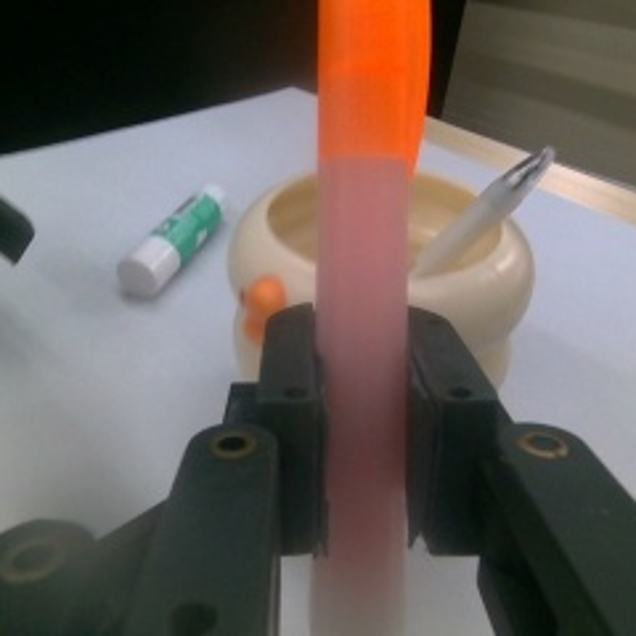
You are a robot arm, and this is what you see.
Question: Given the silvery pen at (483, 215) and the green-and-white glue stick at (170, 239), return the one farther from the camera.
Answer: the green-and-white glue stick

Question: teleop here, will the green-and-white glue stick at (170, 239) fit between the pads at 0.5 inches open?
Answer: no

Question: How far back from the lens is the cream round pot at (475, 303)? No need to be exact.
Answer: 6 inches

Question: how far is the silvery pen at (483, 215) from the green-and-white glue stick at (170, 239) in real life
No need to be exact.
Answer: 8 inches

